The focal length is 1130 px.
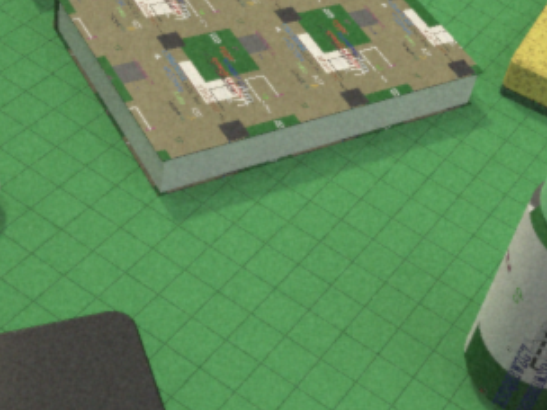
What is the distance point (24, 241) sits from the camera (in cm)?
53.8

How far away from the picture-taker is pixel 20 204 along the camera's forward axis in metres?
0.55

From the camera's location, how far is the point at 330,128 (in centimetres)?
60.3

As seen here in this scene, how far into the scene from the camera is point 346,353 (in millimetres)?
521

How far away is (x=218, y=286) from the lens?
53.6 centimetres

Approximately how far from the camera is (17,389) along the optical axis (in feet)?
1.56

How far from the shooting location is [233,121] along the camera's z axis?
1.889ft
